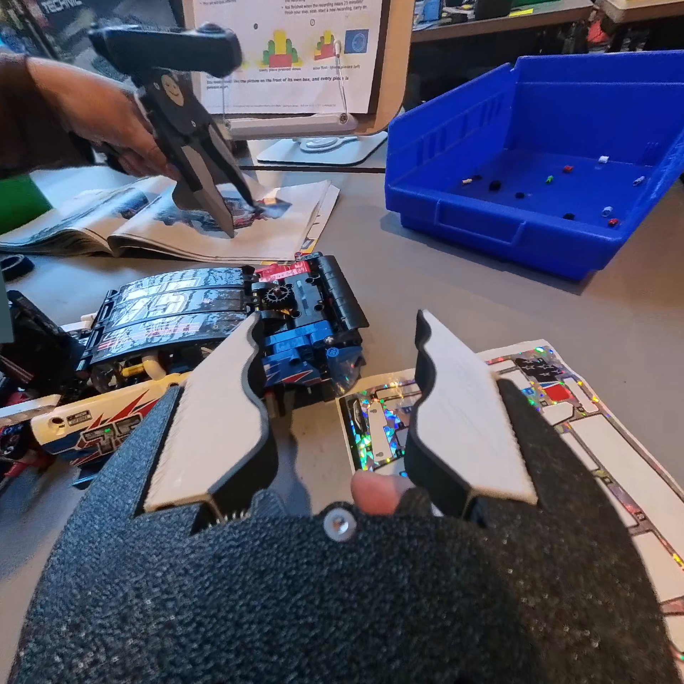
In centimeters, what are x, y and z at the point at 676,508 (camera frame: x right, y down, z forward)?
(16.3, 8.1, 14.0)

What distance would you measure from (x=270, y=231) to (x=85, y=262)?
249 mm

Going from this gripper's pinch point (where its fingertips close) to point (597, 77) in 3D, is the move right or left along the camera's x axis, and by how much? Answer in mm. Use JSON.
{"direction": "right", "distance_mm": 303}

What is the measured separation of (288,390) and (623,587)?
18.6 centimetres

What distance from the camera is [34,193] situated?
19.19 inches

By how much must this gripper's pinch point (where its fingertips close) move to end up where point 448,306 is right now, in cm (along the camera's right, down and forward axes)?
(9.2, -1.7, 9.5)

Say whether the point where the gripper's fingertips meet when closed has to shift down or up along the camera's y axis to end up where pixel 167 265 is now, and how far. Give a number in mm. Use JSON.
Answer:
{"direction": "up", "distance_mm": 79}

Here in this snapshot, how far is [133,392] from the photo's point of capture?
166mm

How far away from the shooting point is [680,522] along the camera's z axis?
13.6cm

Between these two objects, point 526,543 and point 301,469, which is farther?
point 301,469

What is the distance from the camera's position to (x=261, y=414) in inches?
3.09

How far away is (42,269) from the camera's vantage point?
0.381 metres

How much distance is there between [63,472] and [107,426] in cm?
6.9

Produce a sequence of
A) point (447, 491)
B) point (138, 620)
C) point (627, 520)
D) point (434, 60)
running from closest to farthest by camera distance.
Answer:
point (138, 620)
point (447, 491)
point (627, 520)
point (434, 60)

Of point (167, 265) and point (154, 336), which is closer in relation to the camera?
point (154, 336)

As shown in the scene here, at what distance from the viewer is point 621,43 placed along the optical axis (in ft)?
3.779

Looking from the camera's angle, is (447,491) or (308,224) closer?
(447,491)

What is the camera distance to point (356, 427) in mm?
188

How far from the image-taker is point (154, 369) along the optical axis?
167 millimetres

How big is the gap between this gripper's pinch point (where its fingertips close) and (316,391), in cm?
7.8

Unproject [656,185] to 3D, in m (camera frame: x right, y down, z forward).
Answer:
(0.220, -0.110, 0.201)

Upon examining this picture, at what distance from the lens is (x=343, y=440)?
184mm

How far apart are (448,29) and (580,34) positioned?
2526 millimetres

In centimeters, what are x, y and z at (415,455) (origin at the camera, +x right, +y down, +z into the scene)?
(1.8, 2.9, 7.2)

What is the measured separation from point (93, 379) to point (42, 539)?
97 mm

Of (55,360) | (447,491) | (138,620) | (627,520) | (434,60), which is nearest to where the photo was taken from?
(138,620)

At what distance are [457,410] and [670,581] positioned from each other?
5.59 inches
